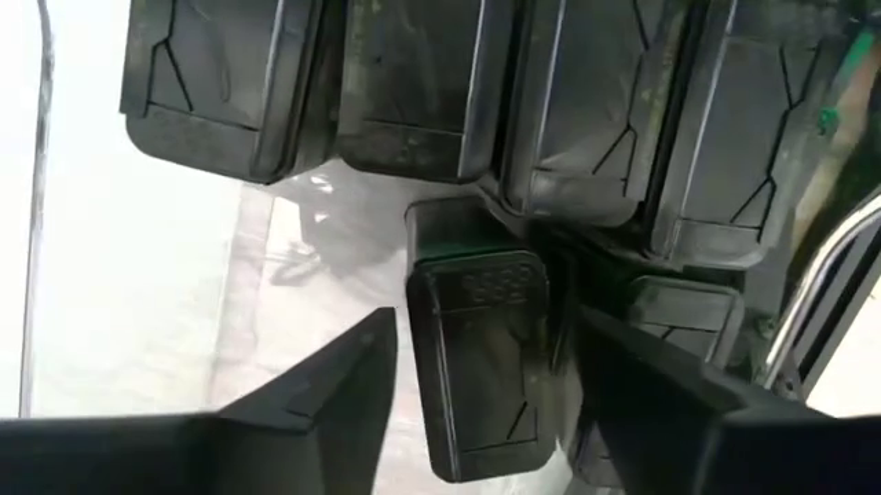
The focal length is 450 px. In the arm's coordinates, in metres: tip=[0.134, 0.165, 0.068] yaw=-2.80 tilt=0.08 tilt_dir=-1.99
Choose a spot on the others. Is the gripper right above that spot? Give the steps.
Others: at (413, 83)
Where the gripper would land: (488, 324)
Gap right in the image ≈ -0.017 m
Gap up in the image ≈ 0.055 m
Image right, in the arm's axes = (cos(yaw), sin(yaw)) = (cos(-2.80), sin(-2.80)) = (-0.942, -0.335)
Image up, in the arm's axes = (-sin(yaw), cos(yaw)) = (0.335, -0.942)
Move = gap right × image right + gap up × image up = -0.017 × (-0.942, -0.335) + 0.055 × (0.335, -0.942) = (0.034, -0.046) m
Goal = tip + move = (0.134, 0.165) + (0.034, -0.046) = (0.168, 0.119) m
Length of the move = √(0.034² + (-0.046)²) = 0.057 m
Lined up (within 0.02 m)? 0.057 ≥ 0.02, so no
